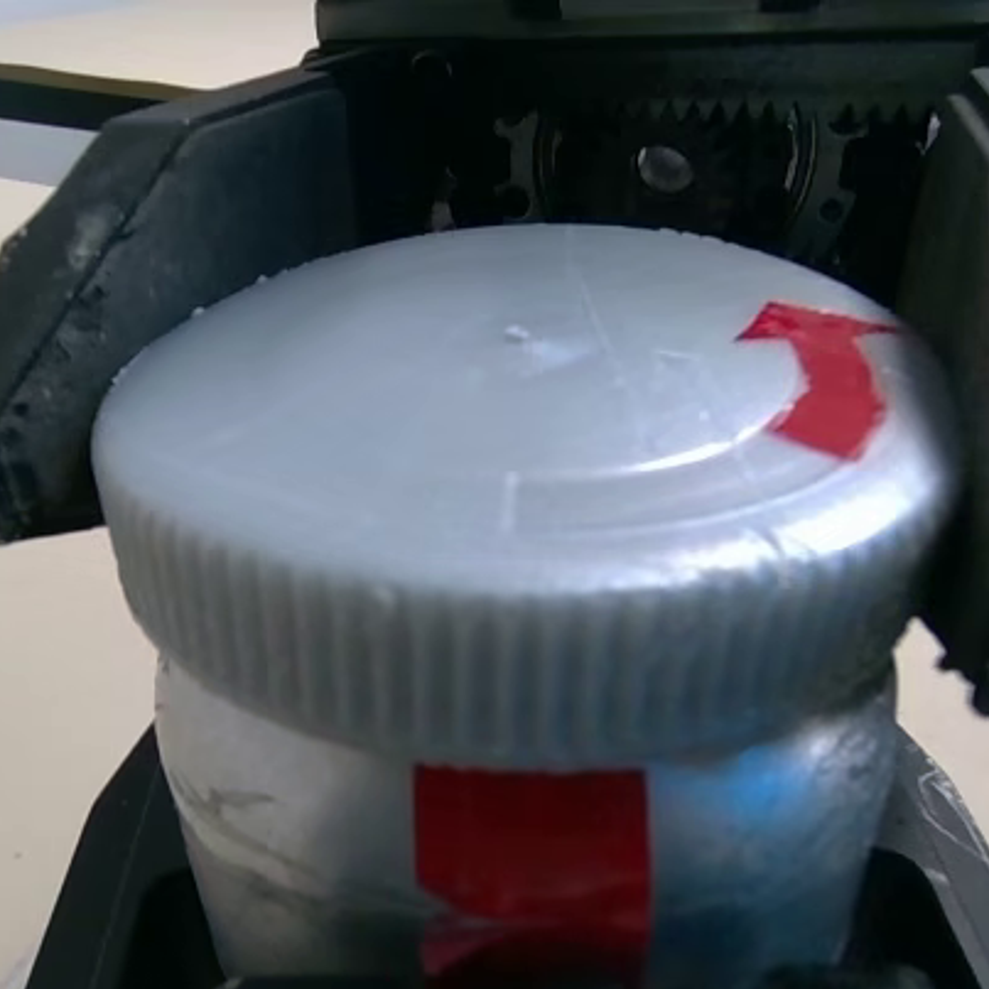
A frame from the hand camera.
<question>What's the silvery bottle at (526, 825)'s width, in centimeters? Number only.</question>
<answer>5.3</answer>
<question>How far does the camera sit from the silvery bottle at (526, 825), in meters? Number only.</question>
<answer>0.063</answer>
